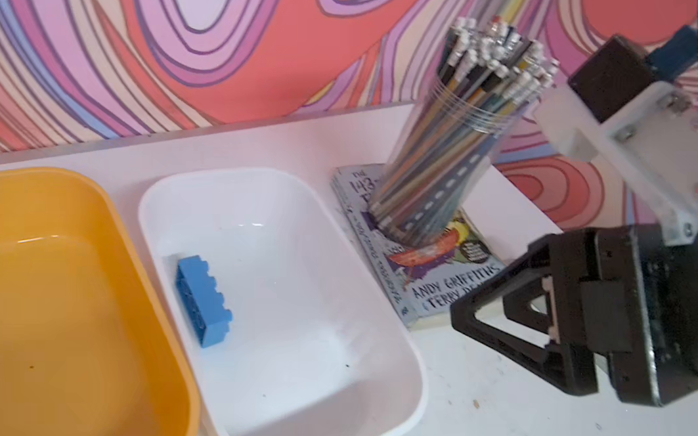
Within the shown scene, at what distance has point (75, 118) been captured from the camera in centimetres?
43.5

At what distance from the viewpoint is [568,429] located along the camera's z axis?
0.432 metres

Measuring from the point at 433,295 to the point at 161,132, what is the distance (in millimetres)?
356

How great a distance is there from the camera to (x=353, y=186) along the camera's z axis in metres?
0.519

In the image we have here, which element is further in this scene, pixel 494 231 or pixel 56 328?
pixel 494 231

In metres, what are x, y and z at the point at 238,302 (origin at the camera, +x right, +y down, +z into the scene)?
(-0.098, 0.069, 0.371)

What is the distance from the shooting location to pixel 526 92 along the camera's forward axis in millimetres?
380

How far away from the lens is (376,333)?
14.11 inches

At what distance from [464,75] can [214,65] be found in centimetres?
28.3

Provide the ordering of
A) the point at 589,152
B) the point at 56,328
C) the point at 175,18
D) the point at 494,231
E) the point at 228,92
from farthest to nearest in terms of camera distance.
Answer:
the point at 494,231
the point at 228,92
the point at 175,18
the point at 56,328
the point at 589,152

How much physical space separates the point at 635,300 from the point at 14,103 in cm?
49.1

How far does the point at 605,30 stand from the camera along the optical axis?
656mm

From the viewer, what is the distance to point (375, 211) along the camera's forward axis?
0.485 metres

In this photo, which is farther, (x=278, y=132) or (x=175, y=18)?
(x=278, y=132)

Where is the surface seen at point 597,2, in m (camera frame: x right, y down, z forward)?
(0.300, -0.247, 0.658)

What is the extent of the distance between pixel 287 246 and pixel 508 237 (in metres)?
0.304

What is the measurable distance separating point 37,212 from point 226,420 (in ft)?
0.710

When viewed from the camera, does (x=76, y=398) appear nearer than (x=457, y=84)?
Yes

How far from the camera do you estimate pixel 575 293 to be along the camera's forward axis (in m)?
0.211

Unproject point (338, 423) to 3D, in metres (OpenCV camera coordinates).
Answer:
(-0.009, 0.150, 0.336)

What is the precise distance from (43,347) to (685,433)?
590mm

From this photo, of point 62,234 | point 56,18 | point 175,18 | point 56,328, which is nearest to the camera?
point 56,328

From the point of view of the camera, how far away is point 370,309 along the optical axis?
36.2cm
